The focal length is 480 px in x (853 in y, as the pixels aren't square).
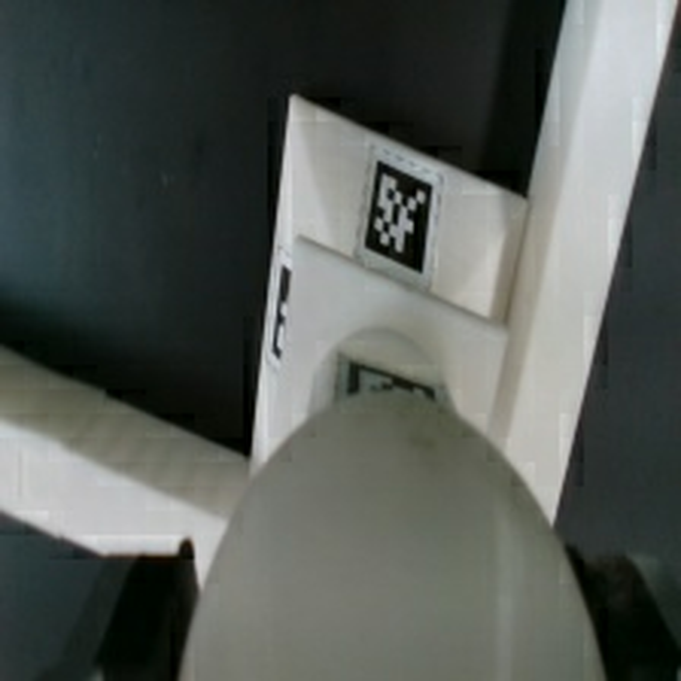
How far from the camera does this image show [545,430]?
160mm

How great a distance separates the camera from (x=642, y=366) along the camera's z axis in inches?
7.22

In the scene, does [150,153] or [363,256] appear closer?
[363,256]

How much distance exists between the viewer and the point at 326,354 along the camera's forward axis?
12.6 centimetres

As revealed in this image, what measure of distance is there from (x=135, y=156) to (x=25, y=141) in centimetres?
4.4

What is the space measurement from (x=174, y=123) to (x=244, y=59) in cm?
3.1

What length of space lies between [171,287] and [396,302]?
0.109 m

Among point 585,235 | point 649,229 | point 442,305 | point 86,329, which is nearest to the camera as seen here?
point 442,305

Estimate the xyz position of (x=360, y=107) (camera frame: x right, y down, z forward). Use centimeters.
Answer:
(0.5, -4.7, 17.5)

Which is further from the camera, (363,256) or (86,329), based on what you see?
(86,329)

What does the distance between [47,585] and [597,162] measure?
9.66 inches

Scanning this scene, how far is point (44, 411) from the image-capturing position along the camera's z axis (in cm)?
18.6

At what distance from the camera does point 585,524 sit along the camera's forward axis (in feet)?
0.643

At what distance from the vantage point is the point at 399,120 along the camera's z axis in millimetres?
175

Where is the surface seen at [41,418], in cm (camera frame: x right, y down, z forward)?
(-11.6, 1.8, 18.4)

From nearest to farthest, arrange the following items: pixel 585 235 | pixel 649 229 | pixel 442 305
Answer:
pixel 442 305 < pixel 585 235 < pixel 649 229

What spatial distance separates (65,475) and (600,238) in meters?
0.189

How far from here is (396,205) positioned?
0.537 ft

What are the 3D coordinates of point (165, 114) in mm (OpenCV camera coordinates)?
(-68, -47, 181)

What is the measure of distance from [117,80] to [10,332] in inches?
3.14

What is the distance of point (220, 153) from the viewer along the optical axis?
0.182 m

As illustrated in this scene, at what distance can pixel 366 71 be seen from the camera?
173 mm

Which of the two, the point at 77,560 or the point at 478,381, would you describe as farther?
the point at 77,560
